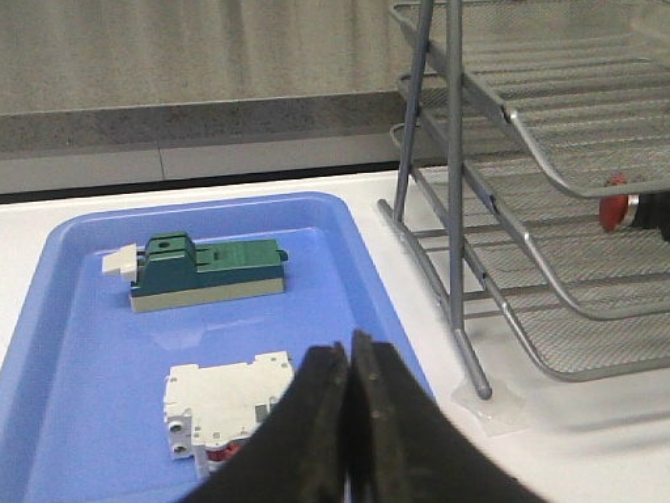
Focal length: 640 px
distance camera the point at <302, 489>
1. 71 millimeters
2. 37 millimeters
1
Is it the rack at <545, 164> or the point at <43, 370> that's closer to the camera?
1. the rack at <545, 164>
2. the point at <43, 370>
1
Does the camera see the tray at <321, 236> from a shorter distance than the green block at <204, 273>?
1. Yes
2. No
2
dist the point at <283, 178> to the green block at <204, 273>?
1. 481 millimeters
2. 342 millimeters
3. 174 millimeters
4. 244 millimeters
4
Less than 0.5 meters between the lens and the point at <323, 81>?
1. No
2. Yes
1
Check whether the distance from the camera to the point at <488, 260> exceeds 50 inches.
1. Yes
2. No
2
